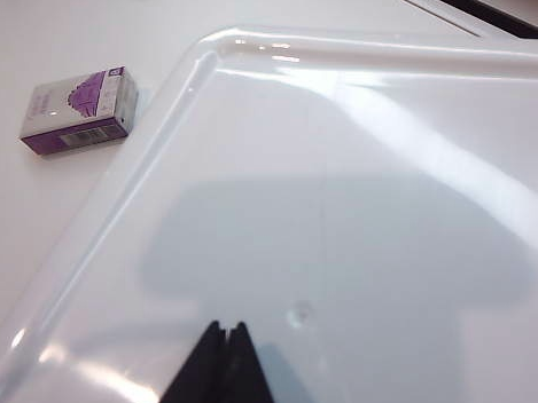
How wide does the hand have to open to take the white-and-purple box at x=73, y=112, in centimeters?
Edge to edge, the white-and-purple box at x=73, y=112 spans 5.4 cm.
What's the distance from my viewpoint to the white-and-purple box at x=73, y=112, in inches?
The white-and-purple box at x=73, y=112 sits 15.0 in from the camera.
